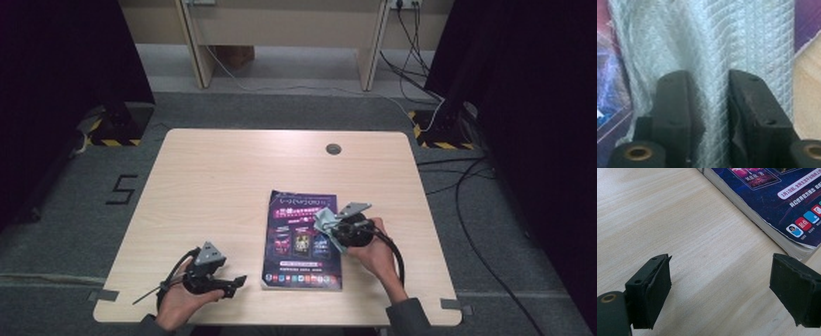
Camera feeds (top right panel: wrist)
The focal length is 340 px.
What's farther from the viewpoint: the spot at pixel (750, 139) or the spot at pixel (633, 87)? Use a full sentence. Of the spot at pixel (750, 139) and the spot at pixel (633, 87), the camera is farther from the spot at pixel (633, 87).
What's farther from the viewpoint: the spot at pixel (799, 100) or the pale blue-white cloth seen at (712, 6)? Use a full sentence. Of the spot at pixel (799, 100) and the pale blue-white cloth seen at (712, 6), the camera is farther from the spot at pixel (799, 100).
What's farther from the viewpoint: the spot at pixel (778, 83) or the spot at pixel (820, 50)? Use a full sentence. Of the spot at pixel (778, 83) and the spot at pixel (820, 50), the camera is farther from the spot at pixel (820, 50).
How far off is the spot at pixel (779, 86) from whoever took this picture? No need to be exact. Use a full sentence. In this image, the depth of the spot at pixel (779, 86) is roughly 10 cm.
Give the depth of the spot at pixel (700, 156) relative to the camera. No need to be exact. Use a full sentence. Looking through the camera, the spot at pixel (700, 156) is about 9 cm away.
Determine the distance from the pale blue-white cloth seen at (712, 6) to the spot at pixel (820, 50). No need to be exact. Use a full sentence. The Euclidean distance from the pale blue-white cloth seen at (712, 6) to the spot at pixel (820, 50) measures 6 cm.
